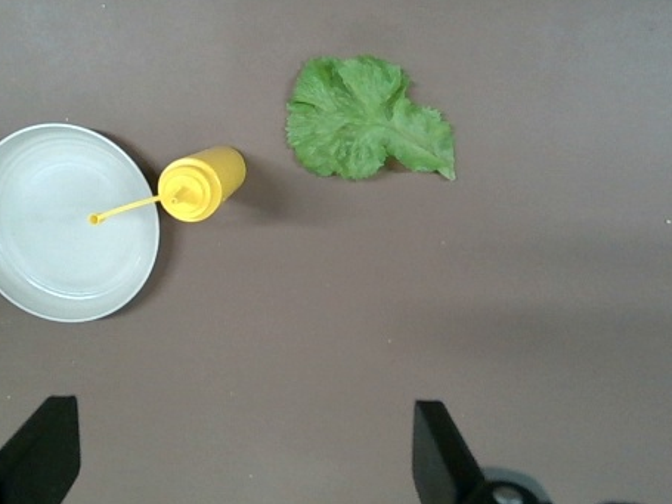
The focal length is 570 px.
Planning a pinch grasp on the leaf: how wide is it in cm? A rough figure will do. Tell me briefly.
Just about 14 cm.
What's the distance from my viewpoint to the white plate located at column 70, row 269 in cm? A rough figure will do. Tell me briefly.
Approximately 58 cm.
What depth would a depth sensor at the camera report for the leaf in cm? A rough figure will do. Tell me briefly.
Roughly 52 cm.
